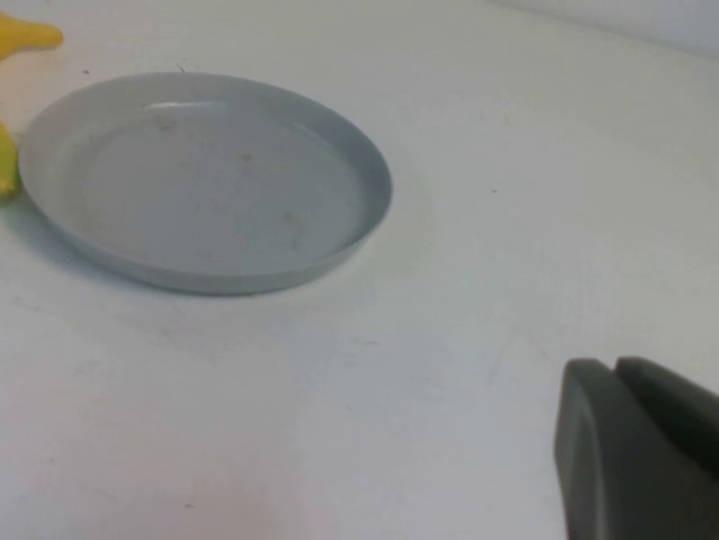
depth from camera for the point at [229, 61]
[A] 50.2cm [B] 83.4cm
[A]

I'd like the distance from the camera to the point at [200, 378].
[A] 6.5cm [B] 13.6cm [C] 28.4cm
[C]

Report the depth value at the point at [465, 298].
[A] 8.7cm [B] 72.9cm [C] 17.6cm [D] 35.9cm
[D]

How far does the camera sit from the point at [653, 243]?
[A] 73.6cm [B] 43.8cm [C] 26.1cm
[B]

Could you check if the point at [169, 324] is closer to the camera than 10cm?
[A] No [B] Yes
[A]

How far is the point at [371, 421] from me, looking through this camera?
[A] 18.7cm [B] 7.9cm [C] 12.2cm [D] 28.6cm
[D]

